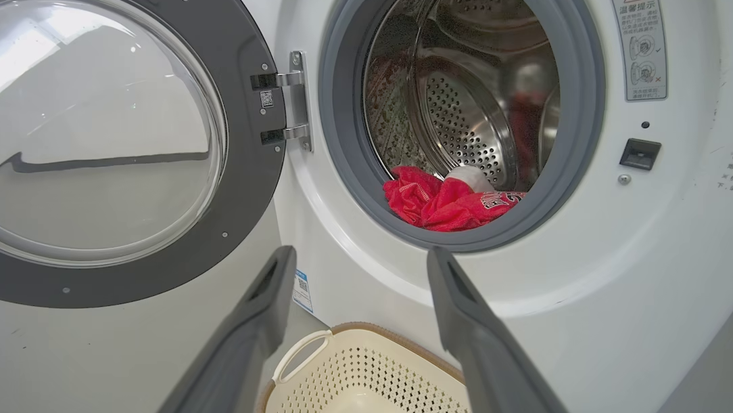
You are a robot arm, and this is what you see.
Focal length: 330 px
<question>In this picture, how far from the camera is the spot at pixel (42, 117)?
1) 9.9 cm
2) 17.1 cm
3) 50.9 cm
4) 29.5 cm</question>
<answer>4) 29.5 cm</answer>
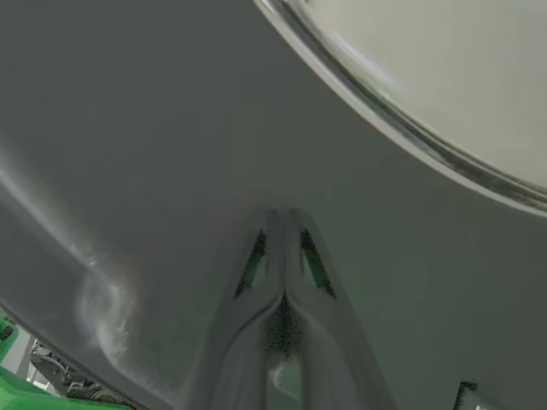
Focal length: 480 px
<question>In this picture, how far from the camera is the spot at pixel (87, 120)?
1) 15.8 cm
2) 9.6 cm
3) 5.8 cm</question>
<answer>2) 9.6 cm</answer>
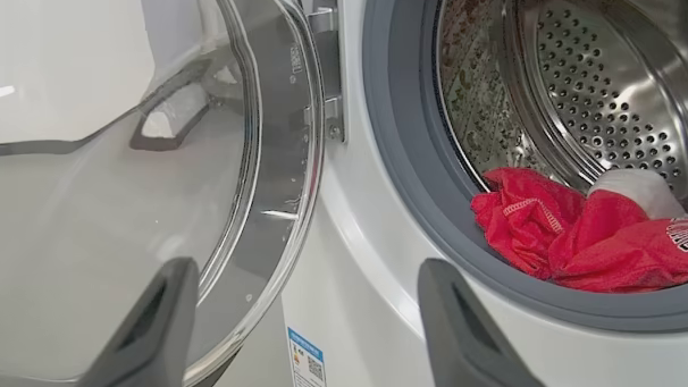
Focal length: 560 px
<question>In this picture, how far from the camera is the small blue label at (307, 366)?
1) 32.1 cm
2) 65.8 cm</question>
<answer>2) 65.8 cm</answer>
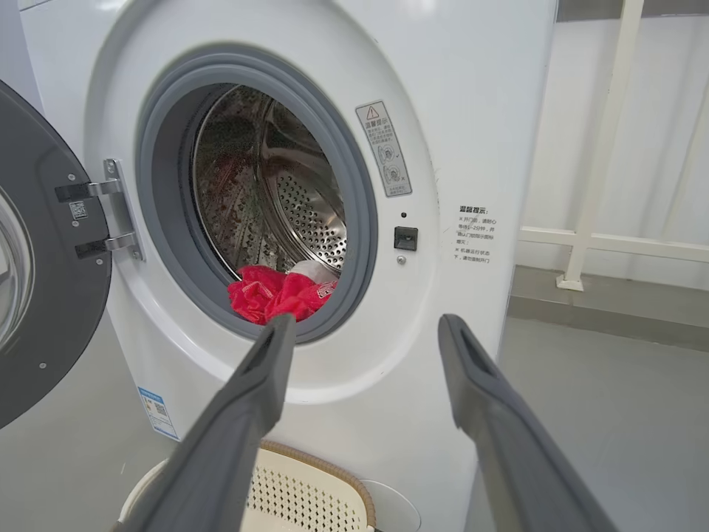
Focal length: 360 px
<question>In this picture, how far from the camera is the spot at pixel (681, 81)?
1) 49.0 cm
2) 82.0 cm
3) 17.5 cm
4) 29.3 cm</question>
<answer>2) 82.0 cm</answer>
